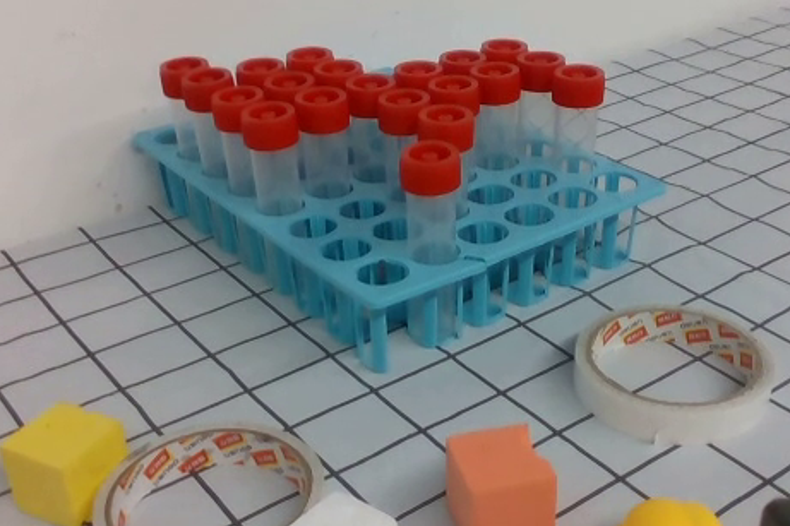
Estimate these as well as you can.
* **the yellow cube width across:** 1.6in.
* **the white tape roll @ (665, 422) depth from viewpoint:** 18.7in.
